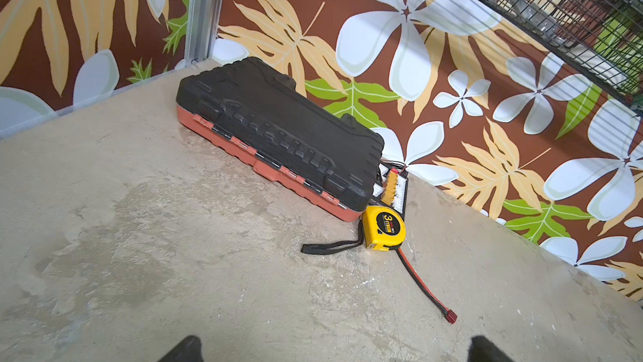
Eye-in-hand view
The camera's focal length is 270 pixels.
To line up with the black tool case seen at (280, 137), the gripper should sidestep left.
The black tool case seen at (280, 137) is the target; the vertical direction the yellow tape measure needs to travel in the image is up.
The gripper lines up with the yellow tape measure by moving to the right.
